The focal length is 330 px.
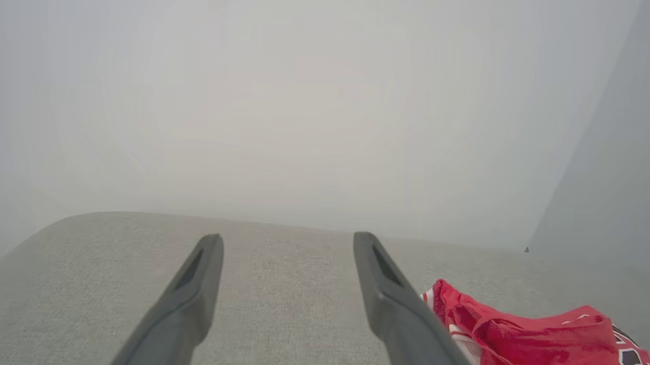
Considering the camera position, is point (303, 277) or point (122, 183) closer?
point (303, 277)

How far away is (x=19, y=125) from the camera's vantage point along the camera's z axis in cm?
52.8

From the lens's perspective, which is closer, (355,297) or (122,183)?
(355,297)

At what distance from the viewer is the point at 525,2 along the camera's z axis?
0.567m

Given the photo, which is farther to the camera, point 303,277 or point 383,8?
point 383,8

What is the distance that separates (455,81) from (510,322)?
17.94 inches

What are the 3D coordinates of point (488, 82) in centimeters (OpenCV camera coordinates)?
(28.9, -17.8, 61.1)

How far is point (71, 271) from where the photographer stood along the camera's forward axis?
1.048 ft

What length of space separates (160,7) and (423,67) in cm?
44.3

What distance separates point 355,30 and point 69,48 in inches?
18.59

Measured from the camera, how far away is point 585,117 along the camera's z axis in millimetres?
662

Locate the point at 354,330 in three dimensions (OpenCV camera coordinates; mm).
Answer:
(27, 135, 301)

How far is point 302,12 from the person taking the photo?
53.1 cm

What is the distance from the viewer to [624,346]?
273 millimetres

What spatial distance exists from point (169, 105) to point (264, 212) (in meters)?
0.266

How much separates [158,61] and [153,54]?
0.043ft

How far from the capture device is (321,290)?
1.121ft

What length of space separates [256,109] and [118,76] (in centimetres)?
24.1

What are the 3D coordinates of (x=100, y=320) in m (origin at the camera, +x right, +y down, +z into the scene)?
(-0.199, 0.124, 0.269)

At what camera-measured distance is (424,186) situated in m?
0.679

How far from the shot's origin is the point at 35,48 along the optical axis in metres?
0.486
